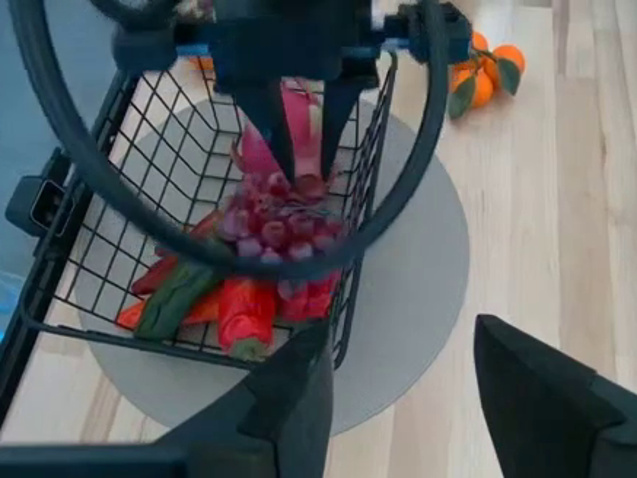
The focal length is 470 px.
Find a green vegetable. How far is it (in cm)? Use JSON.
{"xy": [193, 281], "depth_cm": 37.3}
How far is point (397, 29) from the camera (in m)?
0.237
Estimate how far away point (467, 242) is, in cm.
45.8
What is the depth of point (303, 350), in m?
0.086
